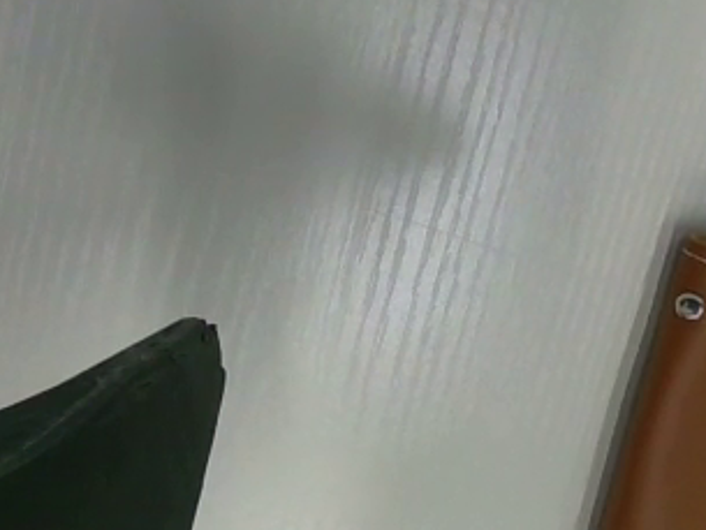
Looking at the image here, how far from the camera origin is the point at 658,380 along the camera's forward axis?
8.44 inches

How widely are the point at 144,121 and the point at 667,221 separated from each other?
0.121 metres

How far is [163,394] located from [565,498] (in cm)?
14.0

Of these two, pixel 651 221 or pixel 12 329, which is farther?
pixel 651 221

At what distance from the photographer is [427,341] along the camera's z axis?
0.670 feet

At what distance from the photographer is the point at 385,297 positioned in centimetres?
19.7

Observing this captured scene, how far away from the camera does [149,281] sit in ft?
0.598

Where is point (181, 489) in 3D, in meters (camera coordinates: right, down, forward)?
(-0.024, 0.032, 0.135)

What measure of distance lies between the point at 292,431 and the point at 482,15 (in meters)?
0.098

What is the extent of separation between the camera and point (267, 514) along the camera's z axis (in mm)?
210

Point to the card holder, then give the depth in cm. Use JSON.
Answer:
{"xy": [693, 443], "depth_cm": 21.9}

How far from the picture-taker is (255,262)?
0.612 ft

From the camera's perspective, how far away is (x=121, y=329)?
0.185 m

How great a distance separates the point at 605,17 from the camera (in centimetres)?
18.6

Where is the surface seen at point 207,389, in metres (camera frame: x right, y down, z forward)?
(-0.022, 0.019, 0.146)

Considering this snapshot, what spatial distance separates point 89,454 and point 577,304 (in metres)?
0.135

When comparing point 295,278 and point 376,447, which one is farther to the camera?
point 376,447
